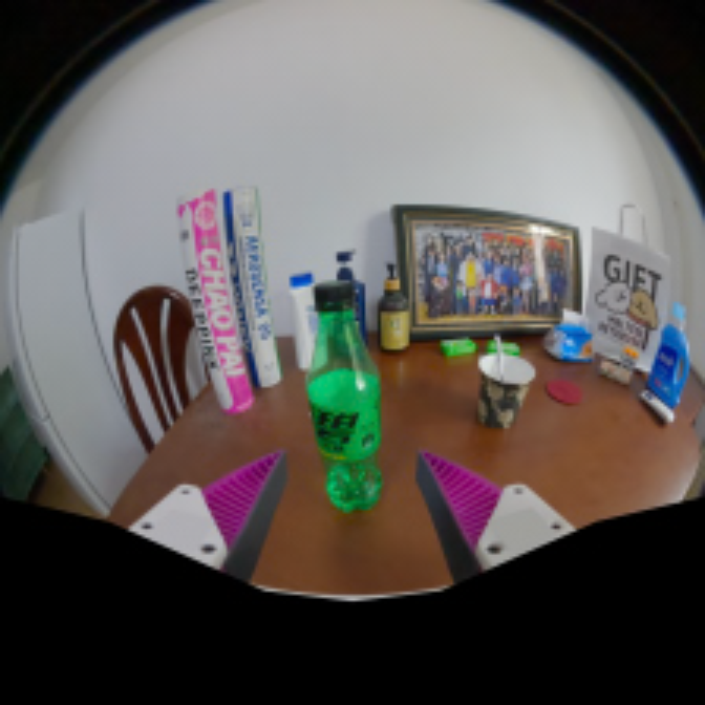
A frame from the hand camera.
### Would the green bottle go between two walls 3cm apart? Yes or no?
no

### Distance of the green bottle from the lens?
21.3cm

